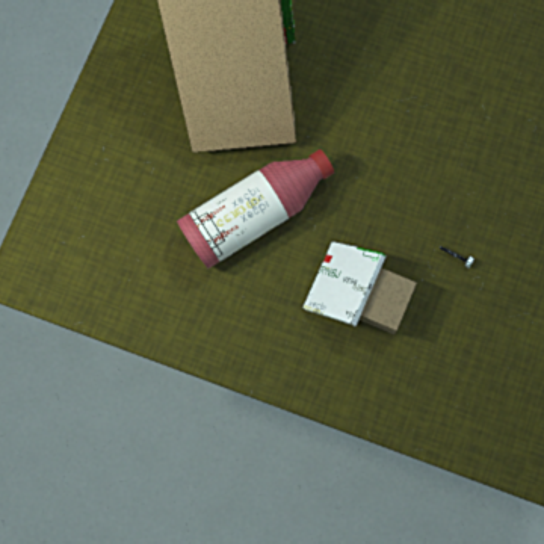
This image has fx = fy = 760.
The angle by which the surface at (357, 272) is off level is 39°.
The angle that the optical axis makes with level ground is 78°.
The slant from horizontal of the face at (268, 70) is 52°.
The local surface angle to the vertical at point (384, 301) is 90°.
